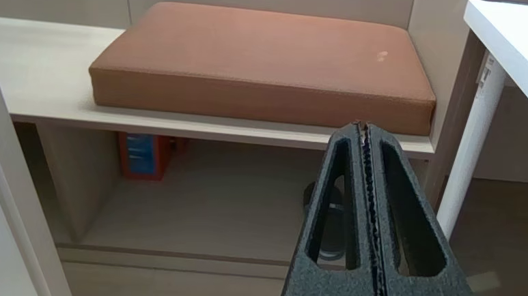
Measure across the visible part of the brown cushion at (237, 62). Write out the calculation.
Actual size ≈ 66.4 cm
Edge pixels: (104, 50), (427, 81)
Size in the image = √((427 − 104)² + (81 − 50)²) = 324 px
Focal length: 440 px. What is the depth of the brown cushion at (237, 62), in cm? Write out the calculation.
Distance = focal length × actual size ÷ size in the image = 440 × 66.4 ÷ 324 = 90.2 cm
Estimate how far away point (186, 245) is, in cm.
107.5
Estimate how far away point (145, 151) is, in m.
1.17
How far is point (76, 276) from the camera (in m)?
1.02
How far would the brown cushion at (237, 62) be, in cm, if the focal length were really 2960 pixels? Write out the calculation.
Distance = focal length × actual size ÷ size in the image = 2960 × 66.4 ÷ 324 = 606.6 cm
